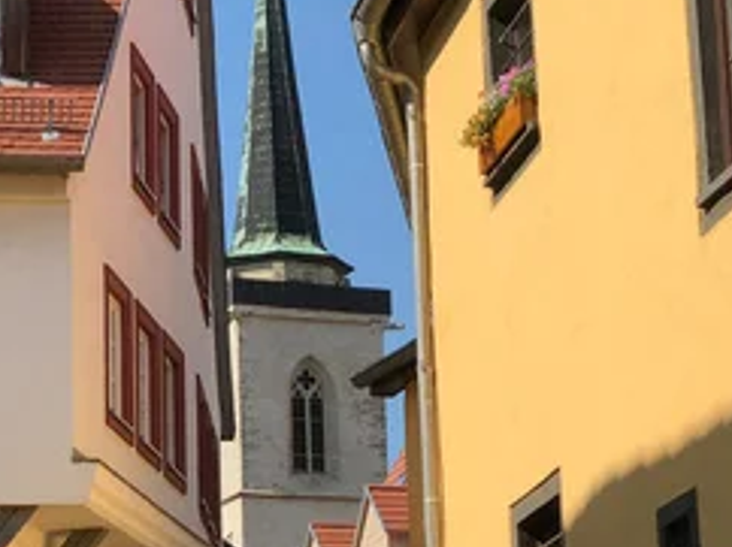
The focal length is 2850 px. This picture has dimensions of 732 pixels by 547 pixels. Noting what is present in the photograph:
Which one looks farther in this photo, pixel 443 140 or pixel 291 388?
pixel 291 388

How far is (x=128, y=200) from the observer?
2759 centimetres

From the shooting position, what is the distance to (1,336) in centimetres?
2505

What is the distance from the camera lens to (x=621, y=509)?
41.6ft

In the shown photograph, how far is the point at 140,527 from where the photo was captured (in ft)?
88.5

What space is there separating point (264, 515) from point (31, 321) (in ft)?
171

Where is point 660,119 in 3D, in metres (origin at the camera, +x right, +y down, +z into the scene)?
(1.26, -0.66, 12.14)

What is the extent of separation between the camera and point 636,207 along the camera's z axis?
41.1 ft

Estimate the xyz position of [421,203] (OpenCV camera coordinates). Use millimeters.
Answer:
(333, -414, 16968)

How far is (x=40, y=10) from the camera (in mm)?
27341

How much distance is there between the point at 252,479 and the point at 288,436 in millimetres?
1781

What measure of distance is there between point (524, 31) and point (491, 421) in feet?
6.89

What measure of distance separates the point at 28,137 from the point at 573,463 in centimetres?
1264

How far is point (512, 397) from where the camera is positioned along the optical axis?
48.6 ft

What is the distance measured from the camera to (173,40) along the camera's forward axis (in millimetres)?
30820

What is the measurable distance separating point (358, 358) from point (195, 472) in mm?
48062

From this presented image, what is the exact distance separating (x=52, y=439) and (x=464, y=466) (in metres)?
9.47

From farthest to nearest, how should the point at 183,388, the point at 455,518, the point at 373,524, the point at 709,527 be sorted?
the point at 373,524 → the point at 183,388 → the point at 455,518 → the point at 709,527

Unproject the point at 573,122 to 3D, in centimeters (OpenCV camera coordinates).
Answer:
(99, -72, 1358)

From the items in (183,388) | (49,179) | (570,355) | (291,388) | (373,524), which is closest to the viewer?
(570,355)

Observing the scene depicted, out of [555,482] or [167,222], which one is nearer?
[555,482]

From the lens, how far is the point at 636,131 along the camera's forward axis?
12.5 m

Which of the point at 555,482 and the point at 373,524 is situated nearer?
the point at 555,482
